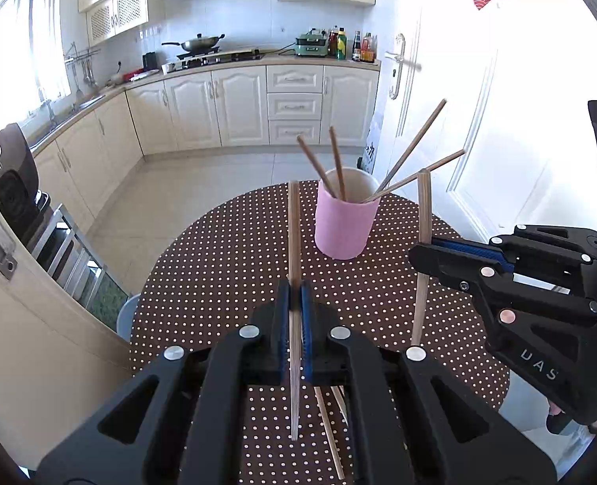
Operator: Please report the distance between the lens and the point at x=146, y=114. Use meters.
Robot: about 1.509 m
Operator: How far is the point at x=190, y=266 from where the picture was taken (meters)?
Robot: about 0.334 m
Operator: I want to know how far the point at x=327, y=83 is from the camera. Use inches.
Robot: about 56.2 in
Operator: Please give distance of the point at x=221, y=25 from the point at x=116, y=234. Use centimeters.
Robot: about 183.2 cm
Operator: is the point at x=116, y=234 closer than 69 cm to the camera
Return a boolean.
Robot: false
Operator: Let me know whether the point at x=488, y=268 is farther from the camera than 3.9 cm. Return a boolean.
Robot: true
